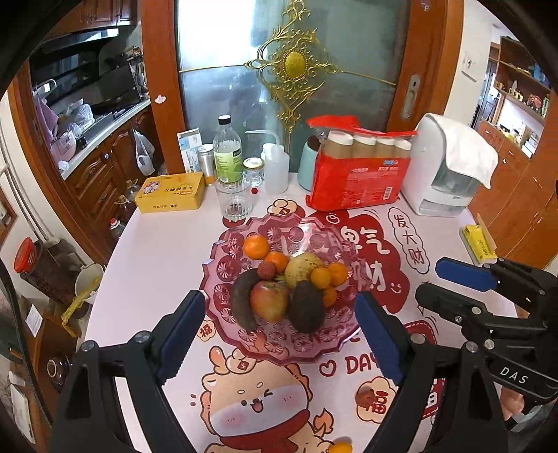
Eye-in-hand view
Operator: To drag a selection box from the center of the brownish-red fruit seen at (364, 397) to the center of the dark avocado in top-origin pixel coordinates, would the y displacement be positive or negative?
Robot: negative
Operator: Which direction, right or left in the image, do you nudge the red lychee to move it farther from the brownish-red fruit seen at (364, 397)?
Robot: left
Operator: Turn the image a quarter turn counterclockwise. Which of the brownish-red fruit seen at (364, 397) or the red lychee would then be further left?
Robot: the red lychee
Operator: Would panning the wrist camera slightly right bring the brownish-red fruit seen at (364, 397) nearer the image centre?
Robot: yes
